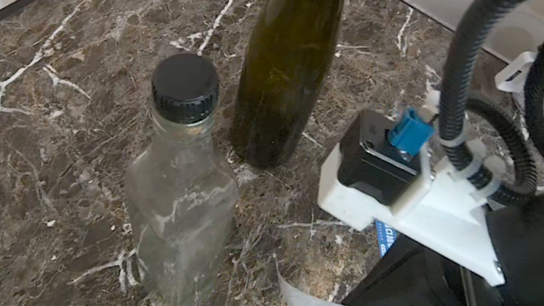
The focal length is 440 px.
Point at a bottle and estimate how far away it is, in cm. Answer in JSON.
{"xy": [296, 24], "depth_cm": 33.1}
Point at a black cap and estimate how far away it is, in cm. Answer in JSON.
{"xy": [183, 81], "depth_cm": 18.3}
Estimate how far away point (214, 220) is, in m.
0.25
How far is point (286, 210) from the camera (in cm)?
45.0
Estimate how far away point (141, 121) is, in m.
0.49
